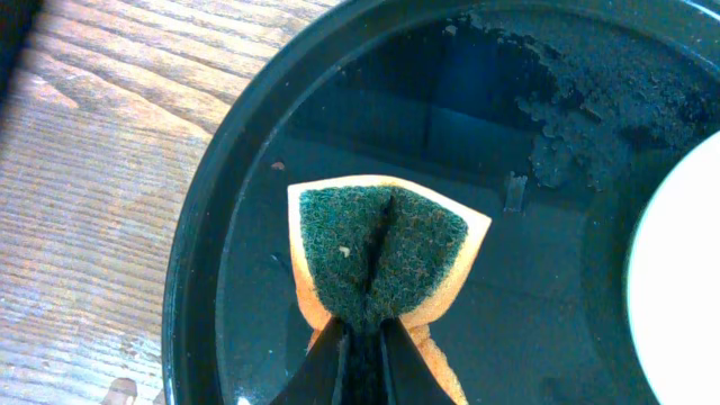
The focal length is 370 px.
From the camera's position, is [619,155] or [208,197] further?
[619,155]

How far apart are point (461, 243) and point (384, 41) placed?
0.450 feet

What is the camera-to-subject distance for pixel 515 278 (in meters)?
0.18

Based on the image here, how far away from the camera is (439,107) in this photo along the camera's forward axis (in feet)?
0.63

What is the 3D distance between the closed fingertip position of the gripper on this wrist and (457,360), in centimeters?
10.1

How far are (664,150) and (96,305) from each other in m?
0.30

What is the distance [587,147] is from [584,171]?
0.044 feet

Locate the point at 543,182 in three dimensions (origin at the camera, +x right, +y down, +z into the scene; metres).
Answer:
(0.094, -0.011, 0.189)

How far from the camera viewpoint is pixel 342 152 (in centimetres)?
18.7

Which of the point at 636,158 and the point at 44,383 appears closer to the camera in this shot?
the point at 44,383

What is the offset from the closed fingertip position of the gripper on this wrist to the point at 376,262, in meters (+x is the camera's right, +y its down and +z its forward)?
(0.004, -0.018, 0.001)

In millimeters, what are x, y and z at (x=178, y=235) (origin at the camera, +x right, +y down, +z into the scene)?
(-81, 14, 160)

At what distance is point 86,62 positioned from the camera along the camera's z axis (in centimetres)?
19.1

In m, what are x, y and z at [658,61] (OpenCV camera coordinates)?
(0.165, -0.080, 0.202)

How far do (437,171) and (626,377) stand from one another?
0.14m

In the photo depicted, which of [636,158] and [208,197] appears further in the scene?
[636,158]

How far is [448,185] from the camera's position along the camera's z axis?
0.613 feet

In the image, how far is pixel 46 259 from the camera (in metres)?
0.18

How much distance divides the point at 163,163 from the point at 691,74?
289 millimetres

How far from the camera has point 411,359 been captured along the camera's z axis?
0.226 feet

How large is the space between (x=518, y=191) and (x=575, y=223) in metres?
0.03

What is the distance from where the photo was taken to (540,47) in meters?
0.20

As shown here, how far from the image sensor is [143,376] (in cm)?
17.0

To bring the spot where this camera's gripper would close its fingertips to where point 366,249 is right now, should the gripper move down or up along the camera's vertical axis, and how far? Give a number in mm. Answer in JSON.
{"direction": "up", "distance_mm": 22}

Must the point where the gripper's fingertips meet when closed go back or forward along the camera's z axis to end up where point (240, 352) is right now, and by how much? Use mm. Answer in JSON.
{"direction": "forward", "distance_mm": 76}
